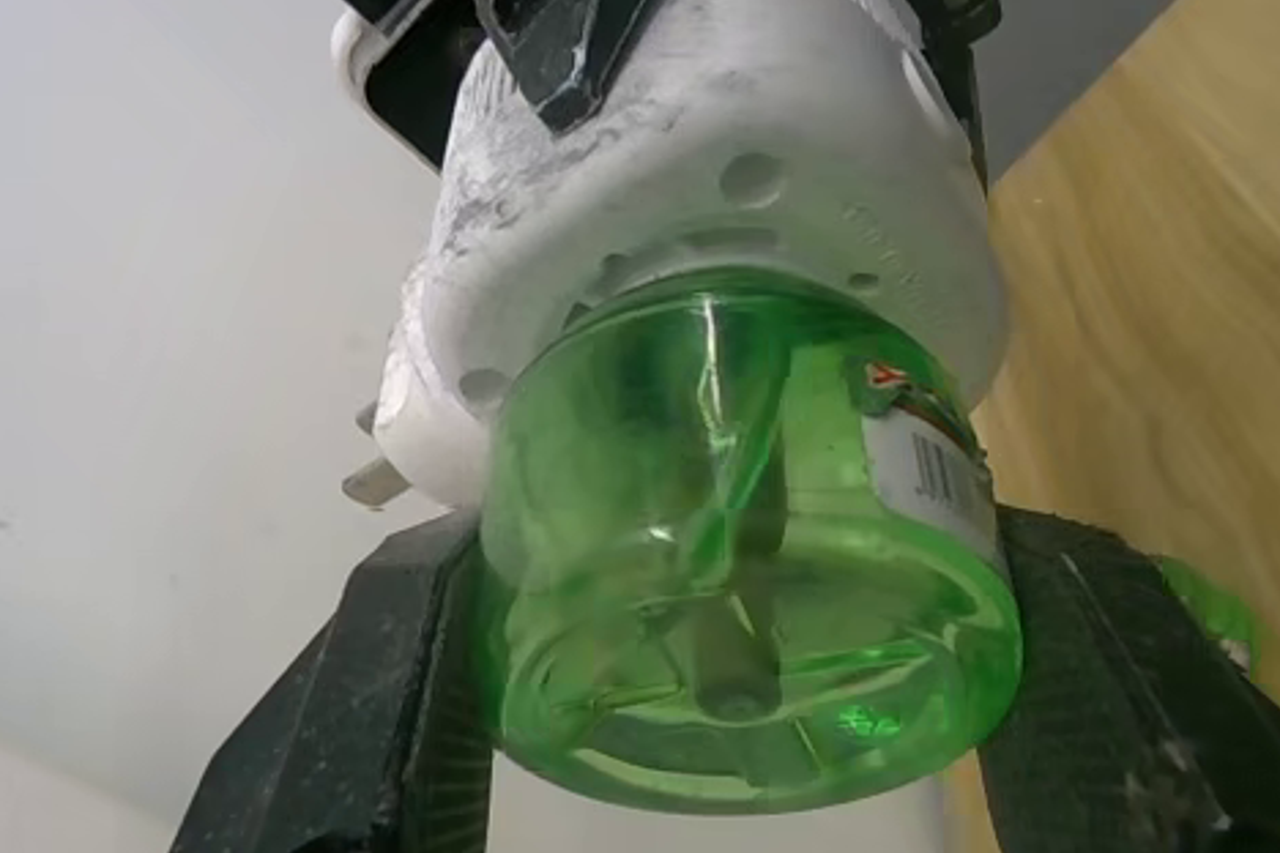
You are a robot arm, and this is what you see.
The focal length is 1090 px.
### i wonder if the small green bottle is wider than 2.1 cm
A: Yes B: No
A: Yes

